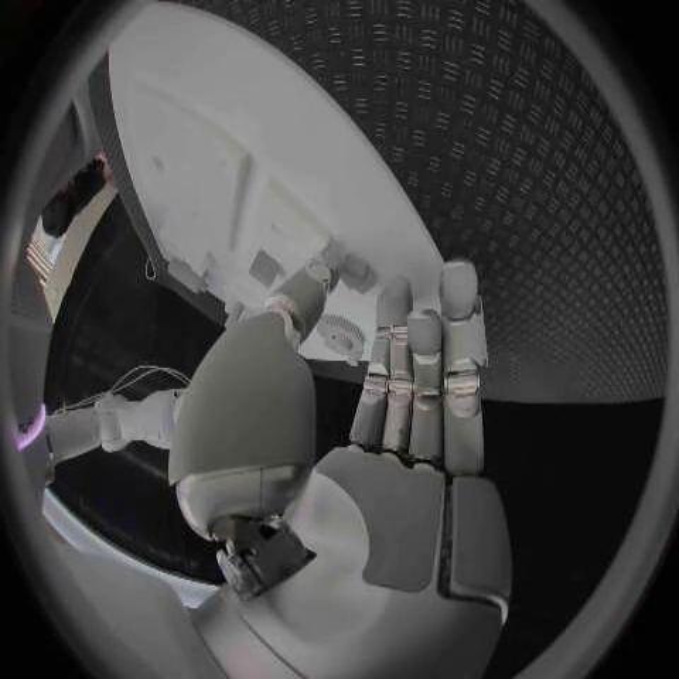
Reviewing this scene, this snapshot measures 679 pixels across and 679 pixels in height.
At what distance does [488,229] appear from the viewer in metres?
0.077

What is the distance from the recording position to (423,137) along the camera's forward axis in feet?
0.195

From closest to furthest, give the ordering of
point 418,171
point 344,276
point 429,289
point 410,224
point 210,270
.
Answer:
point 418,171 < point 410,224 < point 429,289 < point 344,276 < point 210,270

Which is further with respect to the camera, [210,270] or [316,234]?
[210,270]

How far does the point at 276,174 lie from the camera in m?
0.093

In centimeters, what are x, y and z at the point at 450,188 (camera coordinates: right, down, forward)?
(5.2, -5.9, 7.2)

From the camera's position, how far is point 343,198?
9.6 cm

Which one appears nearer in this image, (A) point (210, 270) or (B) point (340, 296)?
(B) point (340, 296)

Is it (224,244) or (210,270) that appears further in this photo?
(210,270)

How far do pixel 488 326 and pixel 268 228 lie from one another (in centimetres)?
18.3

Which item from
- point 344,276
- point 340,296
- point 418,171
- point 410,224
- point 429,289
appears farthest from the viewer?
point 340,296

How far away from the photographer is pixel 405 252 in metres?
0.110

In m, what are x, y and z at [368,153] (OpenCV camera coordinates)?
(0.013, -0.071, 0.073)

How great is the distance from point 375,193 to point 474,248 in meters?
0.062

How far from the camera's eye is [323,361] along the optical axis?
0.423 metres

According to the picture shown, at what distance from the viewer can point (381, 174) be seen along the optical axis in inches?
3.12

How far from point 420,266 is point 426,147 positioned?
0.199 feet

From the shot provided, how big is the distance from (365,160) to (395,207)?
2.5cm

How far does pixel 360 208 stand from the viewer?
9.8 cm

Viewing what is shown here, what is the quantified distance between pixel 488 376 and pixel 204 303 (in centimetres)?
64.1

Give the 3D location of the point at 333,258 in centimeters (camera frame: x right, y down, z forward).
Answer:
(-0.6, -4.9, 13.7)

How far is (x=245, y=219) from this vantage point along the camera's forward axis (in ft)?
0.433

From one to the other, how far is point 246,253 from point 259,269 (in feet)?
0.105
